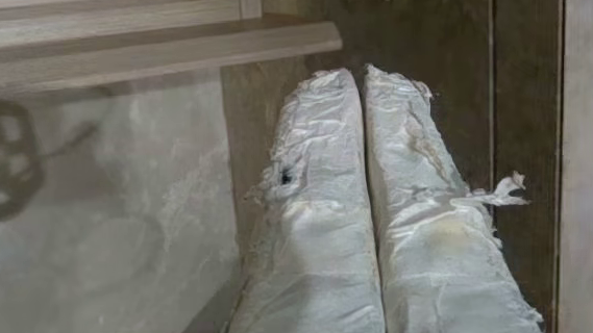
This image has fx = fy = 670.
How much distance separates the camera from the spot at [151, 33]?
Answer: Roughly 490 millimeters from the viewpoint.
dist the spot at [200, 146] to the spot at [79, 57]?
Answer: I'd say 499 millimeters.
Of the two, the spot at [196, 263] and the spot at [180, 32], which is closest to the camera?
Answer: I'd say the spot at [180, 32].
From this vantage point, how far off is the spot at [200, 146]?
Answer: Roughly 927 millimeters.
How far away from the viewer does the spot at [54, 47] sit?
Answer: I'd say 456 millimeters.
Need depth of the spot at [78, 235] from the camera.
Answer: 887 millimeters.
